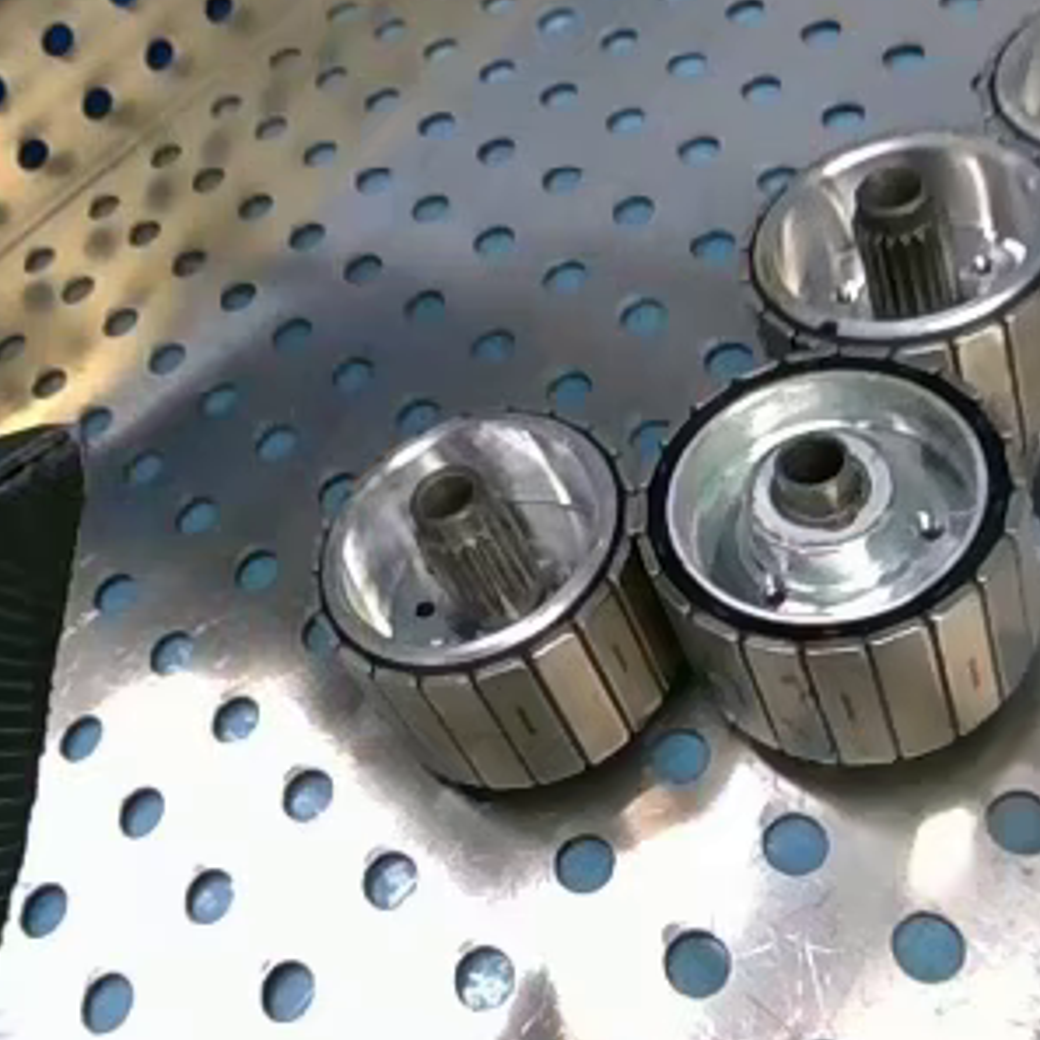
To wedge a folded napkin into the gap between the faceted silver roller located at [491, 607] and the small shiny ribbed metal roller located at [842, 562], which side of the faceted silver roller located at [491, 607] should it go against, from the camera's view: left or right?
[a] right
[b] left
[a] right
Suppose a coordinate system puts the faceted silver roller located at [491, 607] at a higher x than the small shiny ribbed metal roller located at [842, 562]. Toward which image side, left or right, does x increase?
[a] right
[b] left
[b] left
